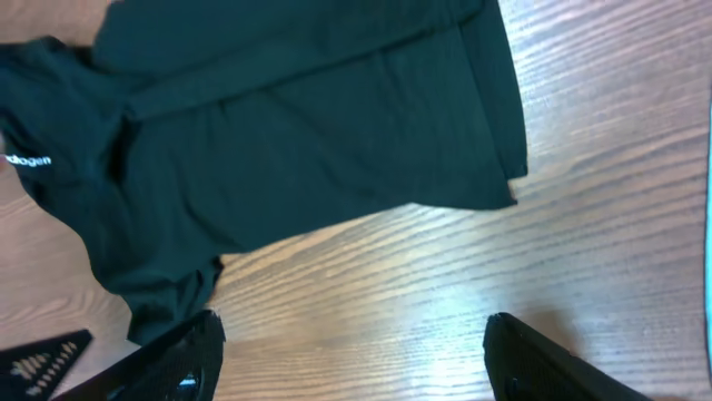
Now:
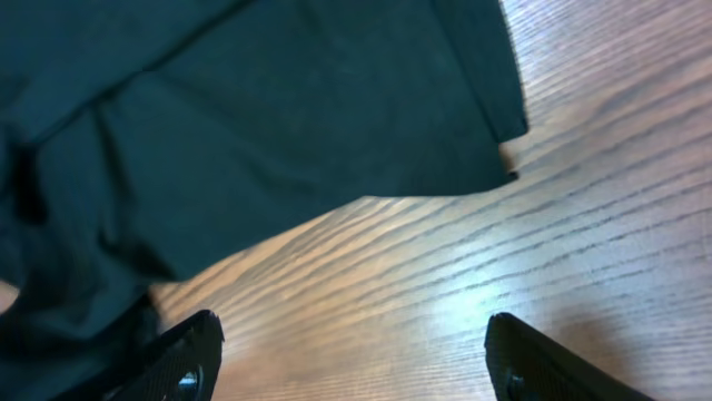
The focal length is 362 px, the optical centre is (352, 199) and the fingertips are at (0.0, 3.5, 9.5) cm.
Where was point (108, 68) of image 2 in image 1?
[232, 83]
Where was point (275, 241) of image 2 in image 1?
[331, 229]
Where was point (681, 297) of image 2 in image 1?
[613, 298]
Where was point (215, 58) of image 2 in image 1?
[317, 91]
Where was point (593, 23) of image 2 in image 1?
[574, 116]
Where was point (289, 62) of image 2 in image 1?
[372, 104]
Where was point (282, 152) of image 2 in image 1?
[353, 163]
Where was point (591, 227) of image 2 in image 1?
[560, 244]
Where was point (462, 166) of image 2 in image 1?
[482, 191]
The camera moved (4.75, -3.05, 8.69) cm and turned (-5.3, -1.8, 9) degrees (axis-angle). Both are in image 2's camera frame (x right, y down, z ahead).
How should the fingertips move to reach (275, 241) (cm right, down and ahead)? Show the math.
Same point in image 1: (331, 229)
Lens distortion: small
With the camera's turn undone = (331, 229) rotated by (5.3, 1.8, -9) degrees = (345, 198)
Shift in x = 345 - 275 = 70 px
Pixels from centre = 345 - 352 = -7 px
Depth = (focal length · move right - pixels from centre · move ahead) / shift = (362 · 4.75 - (-7) · 8.69) / 70 = (1719.5 - (-60.83)) / 70 = 1780.33 / 70 = 25.4 cm
Right of the camera = (x - centre x) · depth / focal length = (275 - 352) · 25.4 / 362 = -5.4 cm
Down from the camera = (y - centre y) · depth / focal length = (241 - 199) · 25.4 / 362 = 2.9 cm
From the fingertips = (right, down, depth) - fingertips = (-5.4, 2.9, 25.4) - (0.0, 3.5, 9.5) = (-5.4, -0.6, 15.9) cm
Would the fingertips close on that exact spot? no
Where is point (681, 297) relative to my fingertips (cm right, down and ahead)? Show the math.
Same point in image 1: (613, 298)
Lens distortion: small
With the camera's turn undone = (613, 298) rotated by (5.3, 1.8, -9) degrees = (636, 222)
Shift in y = 222 - 297 = -75 px
Pixels from centre = 222 - 199 = 23 px
Depth = (focal length · move down - pixels from centre · move ahead) / shift = (362 · (-3.05) - 23 · 8.69) / (-75) = (-1104.1 - 199.87) / (-75) = -1303.97 / (-75) = 17.4 cm
Right of the camera ≈ 16.0 cm
Down from the camera ≈ 4.8 cm
From the fingertips = (right, down, depth) - fingertips = (16.0, 4.8, 17.4) - (0.0, 3.5, 9.5) = (16.0, 1.3, 7.9) cm
Would the fingertips close on that exact spot? no
